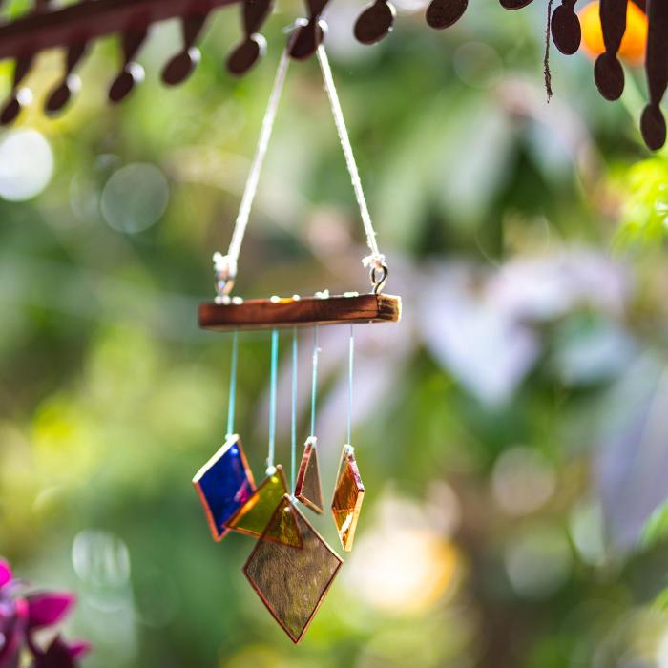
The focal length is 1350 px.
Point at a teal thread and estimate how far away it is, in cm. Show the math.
Location: (294, 413)
Endpoints: (292, 491), (294, 327)
Apparent size = √((294 - 292)² + (491 - 327)²) = 164 px
Physical size ≈ 9.6 cm
Depth = focal length · physical size / apparent size = 1350 · 9.6 / 164 = 79.0 cm
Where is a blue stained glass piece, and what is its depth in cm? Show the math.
Location: (224, 485)
Endpoints: (214, 538), (235, 434)
Apparent size = √((235 - 214)² + (538 - 434)²) = 106 px
Physical size ≈ 6.2 cm
Depth = focal length · physical size / apparent size = 1350 · 6.2 / 106 = 79.0 cm
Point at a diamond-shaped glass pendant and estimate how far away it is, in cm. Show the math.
Location: (291, 571)
Endpoints: (287, 494), (297, 641)
Apparent size = √((297 - 287)² + (641 - 494)²) = 147 px
Physical size ≈ 8.1 cm
Depth = focal length · physical size / apparent size = 1350 · 8.1 / 147 = 74.4 cm
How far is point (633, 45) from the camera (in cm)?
99.0
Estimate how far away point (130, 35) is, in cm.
87.2
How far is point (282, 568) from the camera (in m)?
0.748
